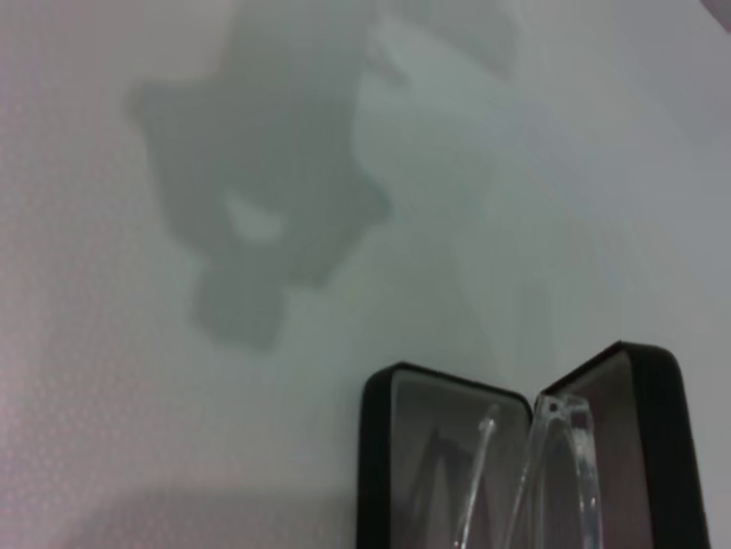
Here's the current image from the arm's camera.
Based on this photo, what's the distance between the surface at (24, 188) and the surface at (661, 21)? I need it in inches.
The direct distance between the surface at (24, 188) and the surface at (661, 21) works out to 18.2 in.
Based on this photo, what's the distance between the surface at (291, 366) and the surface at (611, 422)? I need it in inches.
The direct distance between the surface at (291, 366) and the surface at (611, 422) works out to 3.7 in.
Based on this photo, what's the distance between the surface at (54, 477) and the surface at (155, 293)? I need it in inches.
The direct distance between the surface at (54, 477) and the surface at (155, 293) works out to 2.2 in.
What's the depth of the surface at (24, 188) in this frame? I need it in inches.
The camera sees the surface at (24, 188) at a depth of 7.3 in.
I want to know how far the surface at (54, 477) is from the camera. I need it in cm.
Looking through the camera, the surface at (54, 477) is about 16.3 cm away.
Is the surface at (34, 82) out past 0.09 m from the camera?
yes
